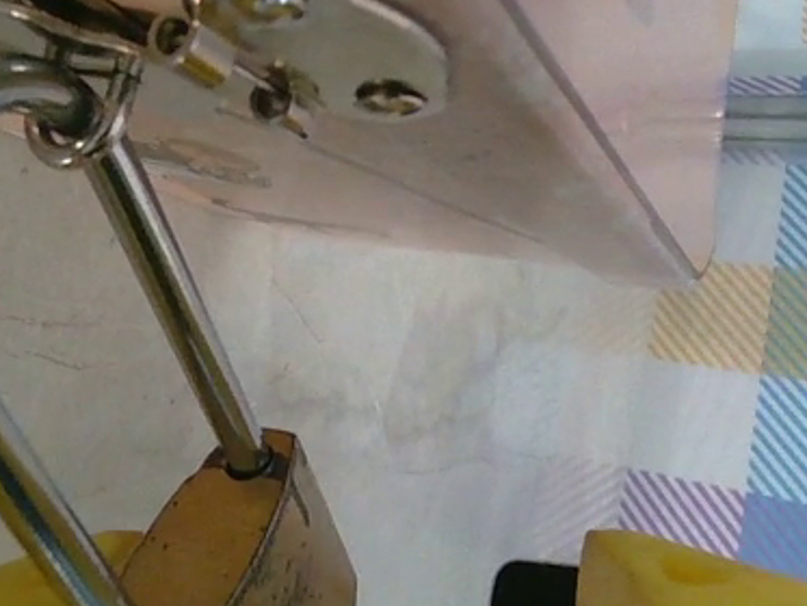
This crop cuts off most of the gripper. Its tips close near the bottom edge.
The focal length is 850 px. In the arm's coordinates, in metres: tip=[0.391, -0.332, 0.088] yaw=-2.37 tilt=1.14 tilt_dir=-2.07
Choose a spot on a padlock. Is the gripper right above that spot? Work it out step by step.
Padlock: at (230, 598)
Where the gripper would land: (345, 572)
Gap right in the picture ≈ -0.023 m
Gap up in the picture ≈ 0.010 m (as if seen from straight overhead; perspective puts the point's pixel below the landing spot)
Picture right, in the arm's axes = (cos(yaw), sin(yaw)) = (cos(-2.37), sin(-2.37)) = (-0.717, -0.697)
Picture up, in the arm's axes = (-sin(yaw), cos(yaw)) = (0.697, -0.717)
Move = gap right × picture right + gap up × picture up = -0.023 × (-0.717, -0.697) + 0.010 × (0.697, -0.717) = (0.023, 0.009) m
Target = tip + move = (0.391, -0.332) + (0.023, 0.009) = (0.414, -0.323) m
Distance to move = √(0.023² + 0.009²) = 0.025 m
Lined up (within 0.02 m)? 0.025 ≥ 0.02, so no
